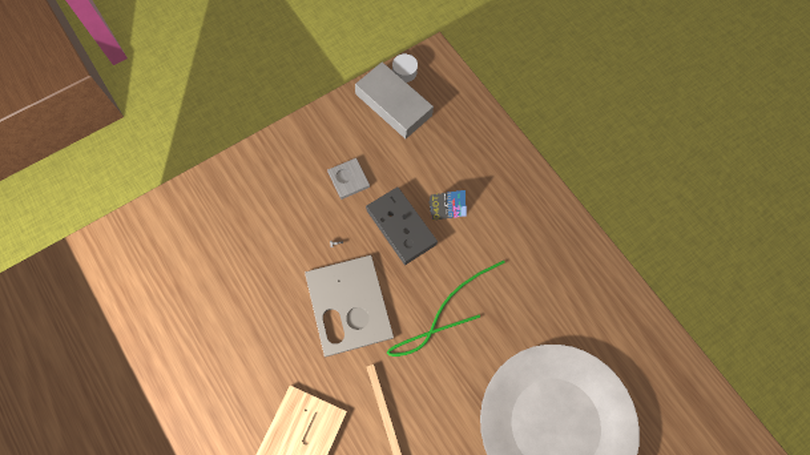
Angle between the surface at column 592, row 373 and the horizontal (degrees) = 23°
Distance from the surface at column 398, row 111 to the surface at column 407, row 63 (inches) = 4.5 inches
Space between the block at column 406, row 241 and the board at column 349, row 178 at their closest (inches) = 1.4 inches
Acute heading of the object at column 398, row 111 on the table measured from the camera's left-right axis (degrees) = 45°
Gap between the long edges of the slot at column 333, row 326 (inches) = 1.2 inches
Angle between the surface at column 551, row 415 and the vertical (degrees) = 90°
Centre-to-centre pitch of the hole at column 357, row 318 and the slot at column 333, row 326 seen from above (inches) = 1.7 inches
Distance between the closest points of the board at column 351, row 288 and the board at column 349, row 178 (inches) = 4.7 inches
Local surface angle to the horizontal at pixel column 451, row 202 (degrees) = 46°
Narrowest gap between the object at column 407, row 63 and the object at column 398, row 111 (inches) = 0.3 inches
